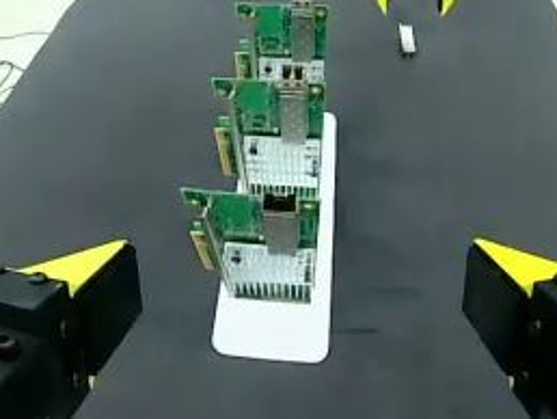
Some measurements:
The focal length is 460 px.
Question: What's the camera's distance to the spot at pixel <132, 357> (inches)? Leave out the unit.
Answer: 12.3

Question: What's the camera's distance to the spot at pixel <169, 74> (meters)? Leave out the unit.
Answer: 0.465

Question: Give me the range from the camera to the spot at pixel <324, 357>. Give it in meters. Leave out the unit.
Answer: 0.307

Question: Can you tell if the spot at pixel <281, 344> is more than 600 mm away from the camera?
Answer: no

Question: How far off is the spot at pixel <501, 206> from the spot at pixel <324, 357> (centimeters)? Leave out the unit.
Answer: 19.1

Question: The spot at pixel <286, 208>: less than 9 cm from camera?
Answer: no

